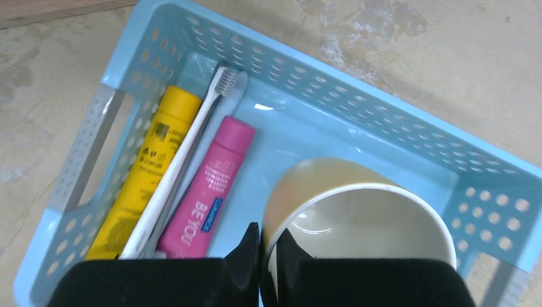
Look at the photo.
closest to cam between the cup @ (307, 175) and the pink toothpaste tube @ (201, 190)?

The nearer one is the cup.

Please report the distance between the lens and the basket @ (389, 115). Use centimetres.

Estimated at 20.1 centimetres.

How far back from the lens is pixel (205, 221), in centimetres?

Estimated at 23.9 centimetres.

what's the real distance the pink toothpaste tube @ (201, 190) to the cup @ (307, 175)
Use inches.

It's about 4.8 inches.

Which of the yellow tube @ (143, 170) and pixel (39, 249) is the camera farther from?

I think the yellow tube @ (143, 170).

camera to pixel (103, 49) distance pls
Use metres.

Depth: 0.251 metres.

